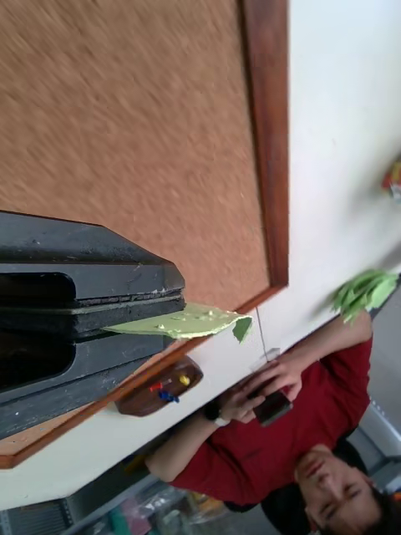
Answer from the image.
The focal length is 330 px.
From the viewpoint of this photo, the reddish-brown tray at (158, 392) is 35.0 cm away.
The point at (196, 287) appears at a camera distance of 23.1 cm.
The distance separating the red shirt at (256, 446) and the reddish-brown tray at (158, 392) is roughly 61.1 cm.
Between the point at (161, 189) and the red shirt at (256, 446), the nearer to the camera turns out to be the point at (161, 189).
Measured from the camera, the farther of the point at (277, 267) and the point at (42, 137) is the point at (277, 267).
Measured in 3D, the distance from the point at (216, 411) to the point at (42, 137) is 76.2 cm.
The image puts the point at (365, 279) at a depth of 45.6 cm.
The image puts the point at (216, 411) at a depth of 76.5 cm.
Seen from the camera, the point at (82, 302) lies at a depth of 6.0 cm.
